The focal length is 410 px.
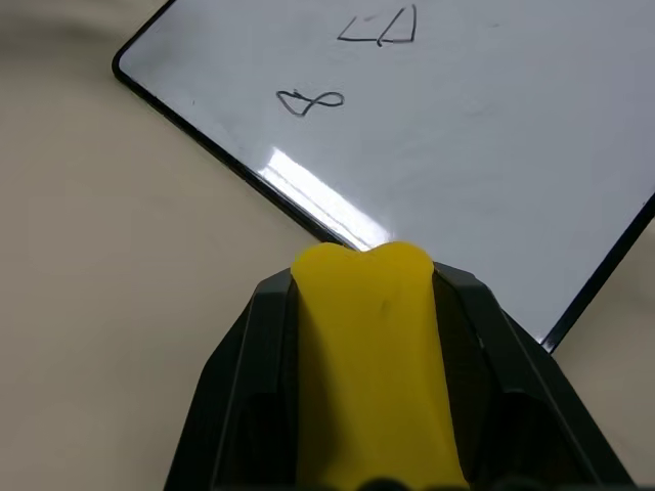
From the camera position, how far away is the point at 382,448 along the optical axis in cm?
7.5

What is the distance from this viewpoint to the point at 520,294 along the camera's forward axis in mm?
166

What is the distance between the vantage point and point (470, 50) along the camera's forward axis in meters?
0.200

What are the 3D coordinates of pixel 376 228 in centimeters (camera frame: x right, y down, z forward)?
(2.5, -0.8, 18.5)

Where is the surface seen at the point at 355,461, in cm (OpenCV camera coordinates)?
(0.6, 4.1, 7.5)

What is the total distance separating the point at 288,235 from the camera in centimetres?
19.2

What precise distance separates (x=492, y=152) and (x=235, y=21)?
0.165 m

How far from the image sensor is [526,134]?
0.183 metres

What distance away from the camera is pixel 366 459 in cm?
7.5

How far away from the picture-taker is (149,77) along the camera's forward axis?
0.238 meters

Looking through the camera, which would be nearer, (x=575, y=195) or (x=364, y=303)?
(x=364, y=303)

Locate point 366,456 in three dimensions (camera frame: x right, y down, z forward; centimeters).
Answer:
(0.8, 4.0, 7.5)

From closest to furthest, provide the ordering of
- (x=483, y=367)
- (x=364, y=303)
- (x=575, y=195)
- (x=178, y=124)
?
1. (x=483, y=367)
2. (x=364, y=303)
3. (x=575, y=195)
4. (x=178, y=124)

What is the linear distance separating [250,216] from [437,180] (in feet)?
0.296

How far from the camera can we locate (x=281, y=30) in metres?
0.227

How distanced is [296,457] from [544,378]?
45mm

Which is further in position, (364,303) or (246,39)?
(246,39)

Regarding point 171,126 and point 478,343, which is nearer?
point 478,343

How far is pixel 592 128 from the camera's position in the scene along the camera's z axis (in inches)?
6.99

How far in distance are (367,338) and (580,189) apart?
14.1 cm

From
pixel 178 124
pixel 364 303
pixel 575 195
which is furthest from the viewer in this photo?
pixel 178 124

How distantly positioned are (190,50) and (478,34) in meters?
0.161

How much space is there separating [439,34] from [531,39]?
4.4 centimetres
